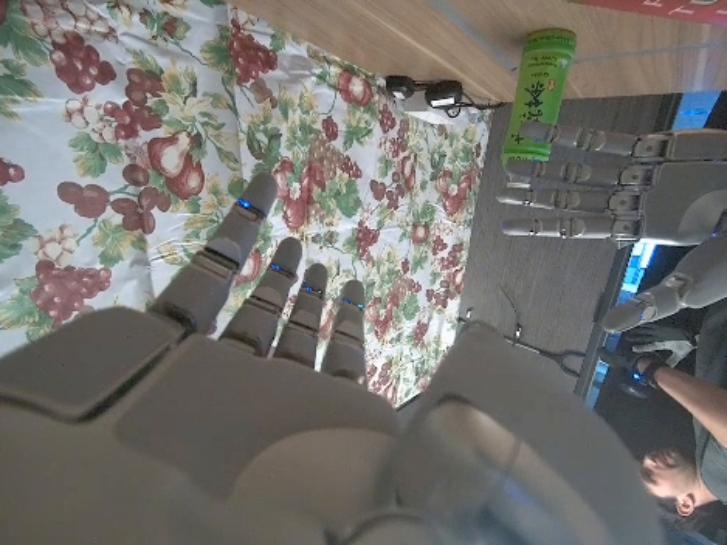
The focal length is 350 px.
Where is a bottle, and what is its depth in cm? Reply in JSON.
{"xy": [534, 98], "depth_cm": 48.1}
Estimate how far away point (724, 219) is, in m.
0.27
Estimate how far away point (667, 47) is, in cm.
46.5
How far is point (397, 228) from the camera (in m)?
0.88
